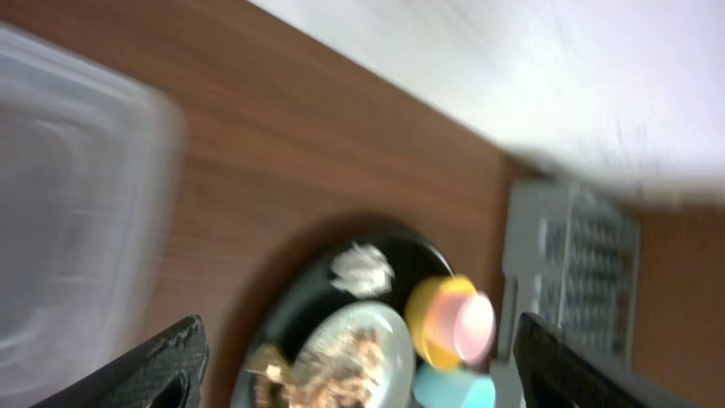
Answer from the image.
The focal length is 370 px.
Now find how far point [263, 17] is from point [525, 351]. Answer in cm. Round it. ~36 cm
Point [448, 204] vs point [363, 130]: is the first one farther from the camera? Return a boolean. true
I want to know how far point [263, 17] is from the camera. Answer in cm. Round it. ~35 cm
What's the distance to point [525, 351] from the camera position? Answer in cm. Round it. ~9 cm
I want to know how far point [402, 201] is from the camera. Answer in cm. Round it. ~48 cm
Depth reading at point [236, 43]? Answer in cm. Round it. ~33 cm
